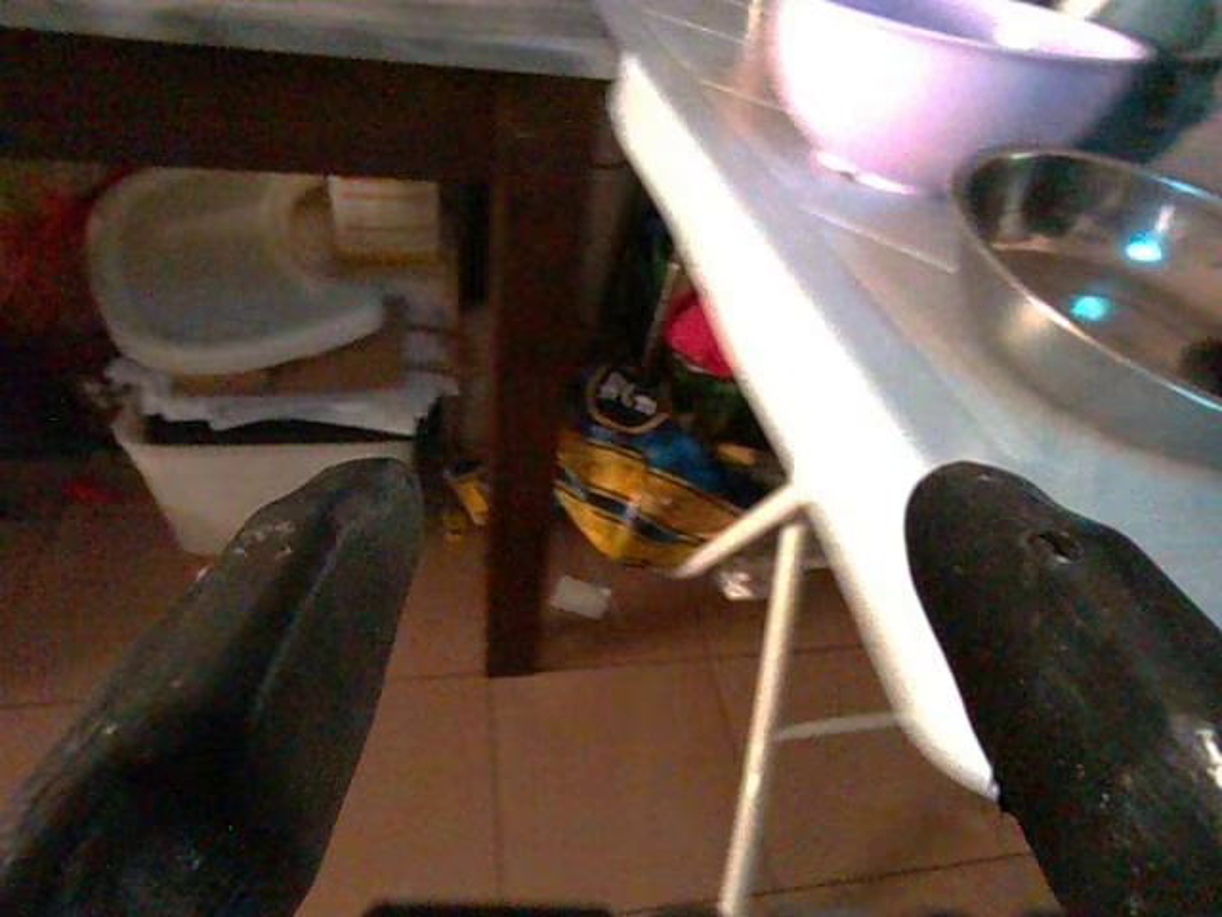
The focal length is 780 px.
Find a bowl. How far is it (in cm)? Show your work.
Position in the image: (898, 86)
Edges: (779, 97), (1119, 97)
Size in pixels = 1119 - 779 = 340 px
Real size: about 12.1 cm
Distance from the camera = focal length * real size / size in pixels = 780 * 12.1 / 340 = 27.8 cm
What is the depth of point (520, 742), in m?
0.85
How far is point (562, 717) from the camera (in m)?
0.88
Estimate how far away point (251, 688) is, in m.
0.06
